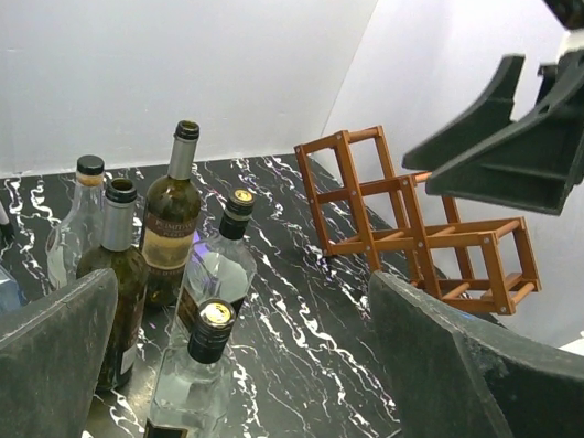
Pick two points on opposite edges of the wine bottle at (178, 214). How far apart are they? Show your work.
Actual span ≈ 6.8 cm
Edges: (145, 210), (196, 217)
Span in the image = √((196 - 145)² + (217 - 210)²) = 51 px
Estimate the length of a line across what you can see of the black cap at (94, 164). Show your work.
Actual span ≈ 2.8 cm
Edges: (76, 164), (104, 164)
Span in the image = 104 - 76 = 28 px
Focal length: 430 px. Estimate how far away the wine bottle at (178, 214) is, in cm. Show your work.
Depth = focal length · actual span / span in the image = 430 · 6.8 / 51 = 57.3 cm
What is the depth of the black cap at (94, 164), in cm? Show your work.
Depth = focal length · actual span / span in the image = 430 · 2.8 / 28 = 43.0 cm
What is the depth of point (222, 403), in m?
0.373
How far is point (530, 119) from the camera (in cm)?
26.8
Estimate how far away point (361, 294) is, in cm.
81.6
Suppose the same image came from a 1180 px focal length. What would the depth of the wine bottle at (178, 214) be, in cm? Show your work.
Depth = focal length · actual span / span in the image = 1180 · 6.8 / 51 = 157.3 cm
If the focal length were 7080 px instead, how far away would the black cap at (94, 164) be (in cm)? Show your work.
Depth = focal length · actual span / span in the image = 7080 · 2.8 / 28 = 708.0 cm
